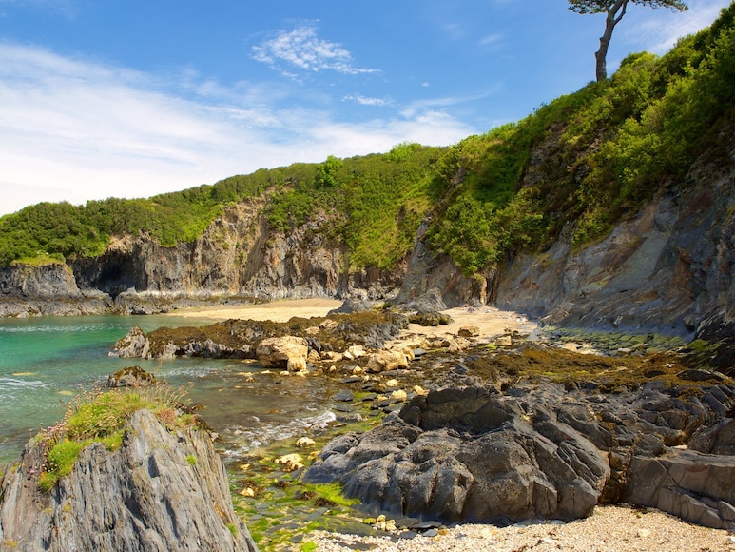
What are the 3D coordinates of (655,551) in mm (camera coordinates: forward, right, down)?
(7563, 3835, 3676)

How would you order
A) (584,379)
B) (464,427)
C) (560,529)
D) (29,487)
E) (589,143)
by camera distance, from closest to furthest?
(29,487) → (560,529) → (464,427) → (584,379) → (589,143)

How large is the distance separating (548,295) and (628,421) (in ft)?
77.9

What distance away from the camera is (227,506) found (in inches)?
279

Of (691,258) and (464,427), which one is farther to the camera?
(691,258)

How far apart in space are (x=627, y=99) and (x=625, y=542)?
1460 inches

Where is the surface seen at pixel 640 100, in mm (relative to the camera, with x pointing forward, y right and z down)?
(36807, 17696, -11402)

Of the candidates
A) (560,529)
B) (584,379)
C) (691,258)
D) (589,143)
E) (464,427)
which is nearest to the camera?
(560,529)

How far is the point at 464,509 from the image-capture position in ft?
29.9

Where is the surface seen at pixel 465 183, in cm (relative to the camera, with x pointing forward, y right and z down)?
(5085, 888, -845)

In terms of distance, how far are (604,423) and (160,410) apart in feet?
27.7

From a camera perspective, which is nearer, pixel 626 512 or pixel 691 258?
pixel 626 512

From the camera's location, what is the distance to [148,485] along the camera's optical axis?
20.4 ft

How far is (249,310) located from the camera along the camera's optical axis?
59.8m

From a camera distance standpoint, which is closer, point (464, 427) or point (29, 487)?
point (29, 487)

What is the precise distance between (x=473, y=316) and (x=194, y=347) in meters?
18.5

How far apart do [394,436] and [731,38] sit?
96.4 ft

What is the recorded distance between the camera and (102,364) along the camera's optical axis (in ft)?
89.0

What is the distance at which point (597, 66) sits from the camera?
4587 cm

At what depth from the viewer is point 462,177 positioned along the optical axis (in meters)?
55.4

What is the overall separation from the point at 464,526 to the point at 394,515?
121cm

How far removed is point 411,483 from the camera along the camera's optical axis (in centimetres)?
957

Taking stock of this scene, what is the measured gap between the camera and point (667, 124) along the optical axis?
99.8 ft
